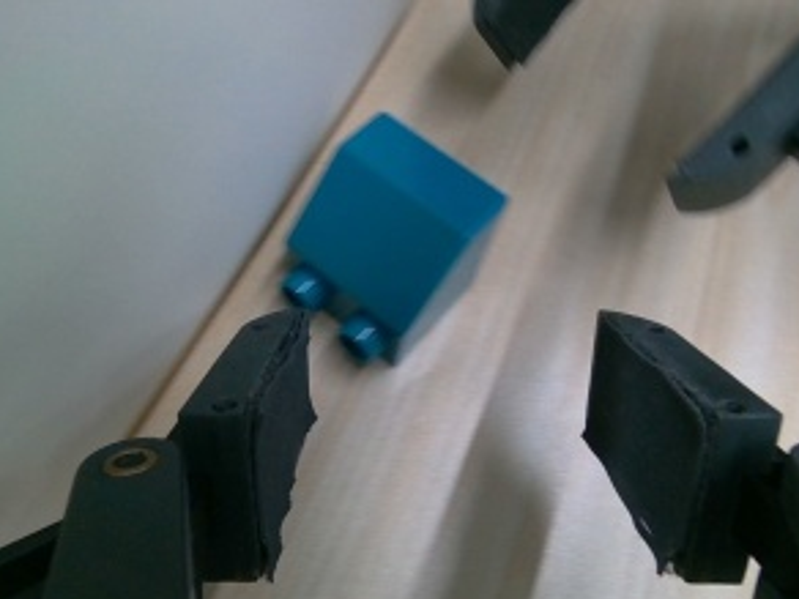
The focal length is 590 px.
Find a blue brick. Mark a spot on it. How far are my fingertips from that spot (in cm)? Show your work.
Where the fingertips would meet: at (456, 361), depth ≈ 11.2 cm
Blue brick: at (398, 236), depth ≈ 11.1 cm
Ahead = object depth - fingertip depth = 11.1 - 11.2 = -0.1 cm
Right of the fingertips ≈ -1.1 cm
Down from the fingertips ≈ -2.3 cm
Total distance = √(ahead² + right² + down²) = √((-0.1)² + (-1.1)² + (-2.3)²) = 2.6 cm
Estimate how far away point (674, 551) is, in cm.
7.4
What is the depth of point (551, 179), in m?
0.16
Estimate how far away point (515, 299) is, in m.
0.14
